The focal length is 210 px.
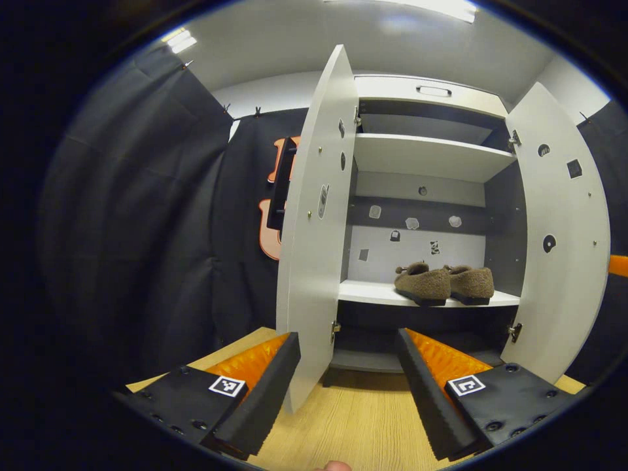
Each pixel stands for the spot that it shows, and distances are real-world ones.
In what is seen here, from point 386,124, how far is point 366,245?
532 millimetres

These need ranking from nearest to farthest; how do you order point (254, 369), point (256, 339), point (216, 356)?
1. point (254, 369)
2. point (216, 356)
3. point (256, 339)

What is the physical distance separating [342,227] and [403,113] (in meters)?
0.524

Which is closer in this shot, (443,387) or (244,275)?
(443,387)

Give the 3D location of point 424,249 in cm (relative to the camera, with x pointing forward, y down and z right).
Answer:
(68.4, 5.8, 40.1)

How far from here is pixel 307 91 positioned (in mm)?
1155

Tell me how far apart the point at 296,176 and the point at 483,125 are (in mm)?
726

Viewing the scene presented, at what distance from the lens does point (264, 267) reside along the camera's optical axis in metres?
0.999

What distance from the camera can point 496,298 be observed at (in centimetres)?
36.1

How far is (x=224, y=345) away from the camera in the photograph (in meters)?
0.923

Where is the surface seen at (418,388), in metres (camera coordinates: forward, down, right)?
(0.072, 0.093, 0.051)

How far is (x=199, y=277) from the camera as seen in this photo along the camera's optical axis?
0.868 metres

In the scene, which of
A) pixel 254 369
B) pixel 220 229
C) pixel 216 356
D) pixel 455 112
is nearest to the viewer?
pixel 254 369

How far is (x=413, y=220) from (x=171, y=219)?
3.192 ft

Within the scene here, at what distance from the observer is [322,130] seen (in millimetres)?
266

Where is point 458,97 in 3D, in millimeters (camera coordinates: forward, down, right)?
(413, -530, 440)

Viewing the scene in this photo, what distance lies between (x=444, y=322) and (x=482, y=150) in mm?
662

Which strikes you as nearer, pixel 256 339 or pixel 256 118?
pixel 256 339

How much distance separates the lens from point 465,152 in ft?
1.487

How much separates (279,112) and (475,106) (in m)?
1.089

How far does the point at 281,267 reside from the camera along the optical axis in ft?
0.739

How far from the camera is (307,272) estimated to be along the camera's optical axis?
0.272 m

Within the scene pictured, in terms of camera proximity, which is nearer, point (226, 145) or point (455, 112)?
point (455, 112)
